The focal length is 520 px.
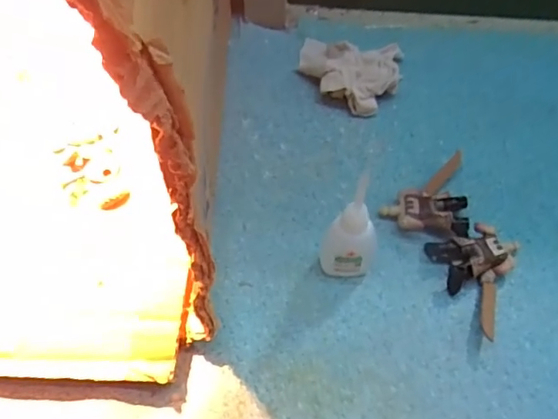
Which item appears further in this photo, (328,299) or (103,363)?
(328,299)

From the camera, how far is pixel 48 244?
0.349 metres

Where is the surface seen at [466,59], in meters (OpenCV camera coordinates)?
(0.170, -0.136, 0.473)

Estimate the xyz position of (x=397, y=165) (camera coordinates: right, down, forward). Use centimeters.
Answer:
(9.1, -3.4, 40.1)

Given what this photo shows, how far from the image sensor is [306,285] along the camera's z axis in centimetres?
34.4

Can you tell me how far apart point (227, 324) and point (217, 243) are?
60 mm

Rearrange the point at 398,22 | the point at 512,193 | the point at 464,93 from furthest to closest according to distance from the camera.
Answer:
the point at 398,22, the point at 464,93, the point at 512,193

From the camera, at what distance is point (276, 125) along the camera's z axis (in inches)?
16.66

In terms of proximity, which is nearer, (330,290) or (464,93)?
(330,290)

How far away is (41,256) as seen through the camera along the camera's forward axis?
34.3cm

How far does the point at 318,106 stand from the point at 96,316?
239 millimetres

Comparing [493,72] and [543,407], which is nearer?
[543,407]

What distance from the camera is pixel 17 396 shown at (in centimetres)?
30.3

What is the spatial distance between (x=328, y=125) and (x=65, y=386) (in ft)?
0.875

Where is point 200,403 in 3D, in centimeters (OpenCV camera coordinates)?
(-4.5, 11.2, 29.9)

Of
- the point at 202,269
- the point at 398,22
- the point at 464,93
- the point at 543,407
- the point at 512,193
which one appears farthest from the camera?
the point at 398,22

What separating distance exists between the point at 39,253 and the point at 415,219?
252 millimetres

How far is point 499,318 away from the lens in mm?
331

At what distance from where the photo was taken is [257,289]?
0.342 meters

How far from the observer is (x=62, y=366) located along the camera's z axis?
11.97 inches

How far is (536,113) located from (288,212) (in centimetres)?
23.1

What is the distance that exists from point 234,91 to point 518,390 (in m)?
0.303

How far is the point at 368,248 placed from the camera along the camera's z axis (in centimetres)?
33.2
